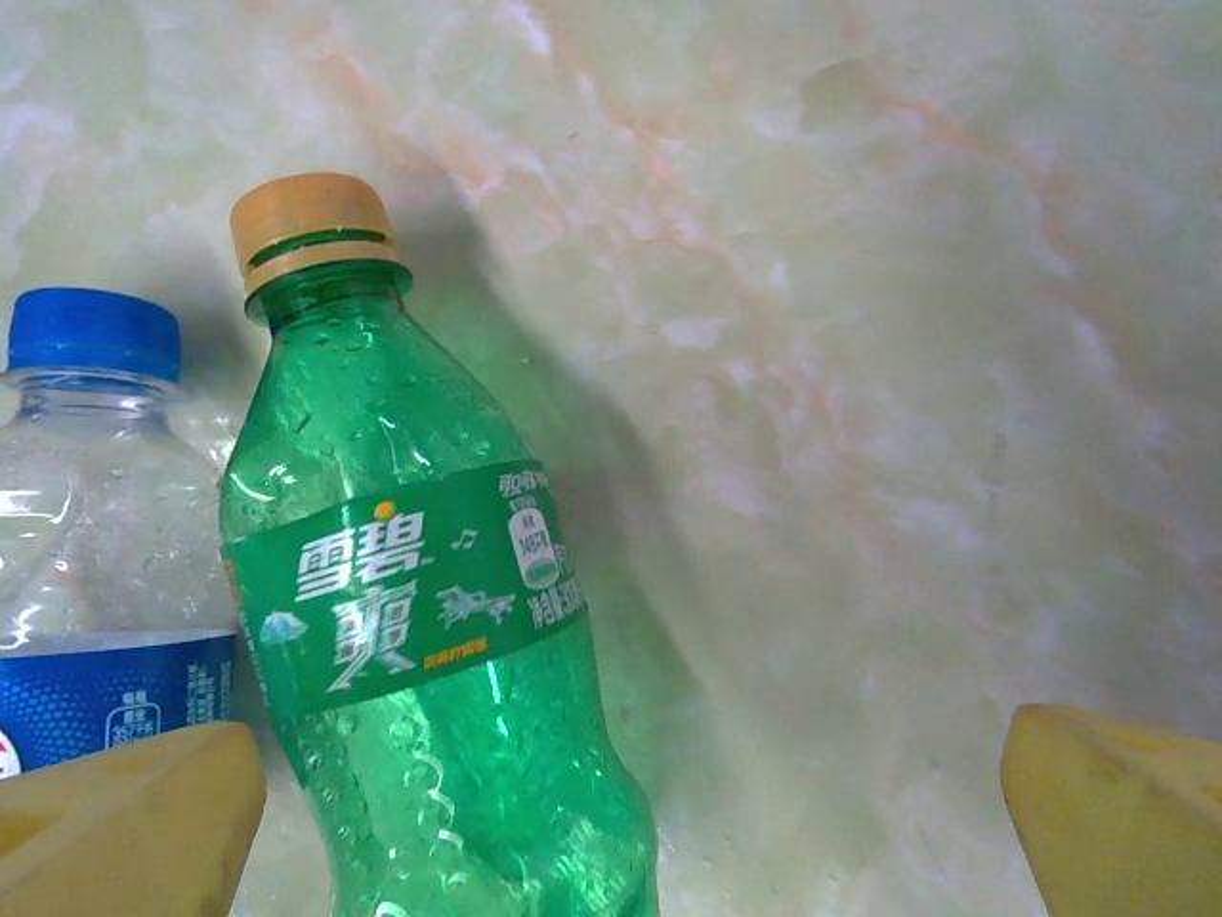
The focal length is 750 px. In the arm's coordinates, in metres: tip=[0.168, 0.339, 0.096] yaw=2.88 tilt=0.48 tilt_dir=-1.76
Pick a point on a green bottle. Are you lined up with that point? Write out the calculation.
Green bottle: pixel (417, 621)
Where the gripper would land: (641, 630)
Error right in the image: about -0.034 m
Error up in the image: about 0.013 m
Image right, in the arm's axes = (cos(yaw), sin(yaw)) = (cos(2.88), sin(2.88)) = (-0.966, 0.259)
Image up, in the arm's axes = (-sin(yaw), cos(yaw)) = (-0.259, -0.966)
Move = error right * image right + error up * image up = -0.034 * (-0.966, 0.259) + 0.013 * (-0.259, -0.966) = (0.029, -0.021) m
New position = tip + move = (0.168, 0.339) + (0.029, -0.021) = (0.197, 0.318) m
Length of the move = sqrt(0.029^2 + (-0.021)^2) = 0.036 m
Lined up (within 0.02 m)? 0.036 >= 0.02, so no
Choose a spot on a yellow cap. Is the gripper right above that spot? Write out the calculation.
Yellow cap: pixel (291, 209)
Where the gripper would land: (641, 630)
Error right in the image: about -0.062 m
Error up in the image: about 0.086 m
Image right, in the arm's axes = (cos(yaw), sin(yaw)) = (cos(2.88), sin(2.88)) = (-0.966, 0.259)
Image up, in the arm's axes = (-sin(yaw), cos(yaw)) = (-0.259, -0.966)
Move = error right * image right + error up * image up = -0.062 * (-0.966, 0.259) + 0.086 * (-0.259, -0.966) = (0.038, -0.099) m
New position = tip + move = (0.168, 0.339) + (0.038, -0.099) = (0.206, 0.240) m
Length of the move = sqrt(0.038^2 + (-0.099)^2) = 0.106 m
Lined up (within 0.02 m)? 0.106 >= 0.02, so no
